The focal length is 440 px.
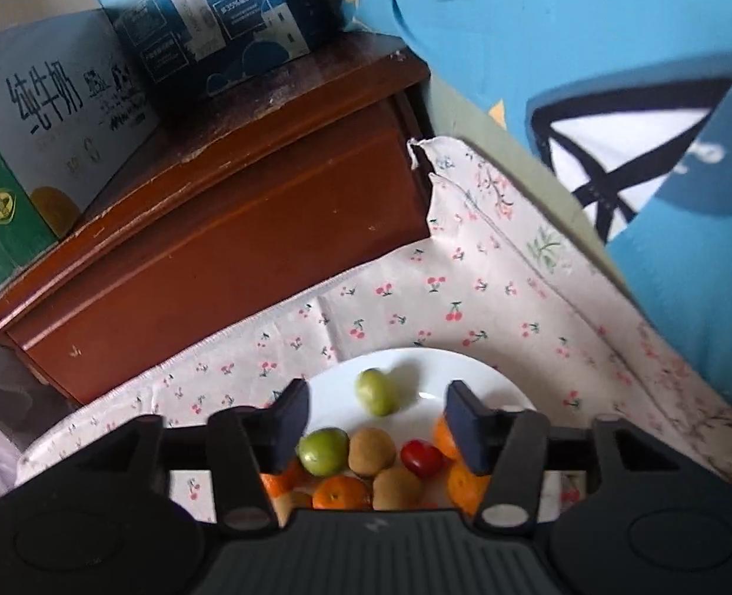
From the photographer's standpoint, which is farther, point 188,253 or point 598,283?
point 188,253

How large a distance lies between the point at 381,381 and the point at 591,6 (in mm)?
232

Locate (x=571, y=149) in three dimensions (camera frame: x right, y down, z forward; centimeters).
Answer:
(8.1, -5.8, 15.2)

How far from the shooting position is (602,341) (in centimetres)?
19.4

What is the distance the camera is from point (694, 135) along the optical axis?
0.287 ft

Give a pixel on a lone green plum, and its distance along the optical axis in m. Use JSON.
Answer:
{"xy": [377, 391], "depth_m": 0.269}

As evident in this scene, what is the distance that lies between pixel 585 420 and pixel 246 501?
0.704ft

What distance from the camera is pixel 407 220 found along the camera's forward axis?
37.3 cm

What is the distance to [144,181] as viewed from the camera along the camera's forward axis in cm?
28.5

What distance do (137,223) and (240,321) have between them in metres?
0.138

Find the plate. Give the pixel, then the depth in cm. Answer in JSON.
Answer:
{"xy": [429, 371], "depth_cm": 27.4}

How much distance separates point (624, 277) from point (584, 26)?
0.090 meters

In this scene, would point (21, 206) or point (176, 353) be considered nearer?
point (21, 206)

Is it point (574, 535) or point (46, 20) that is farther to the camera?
point (46, 20)

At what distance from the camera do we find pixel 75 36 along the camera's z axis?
0.343m

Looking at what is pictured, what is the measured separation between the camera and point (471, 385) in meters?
0.253

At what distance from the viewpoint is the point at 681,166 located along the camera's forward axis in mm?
98

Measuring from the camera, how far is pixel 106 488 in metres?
0.057

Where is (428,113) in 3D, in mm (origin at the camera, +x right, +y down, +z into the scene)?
(49, -145, 323)
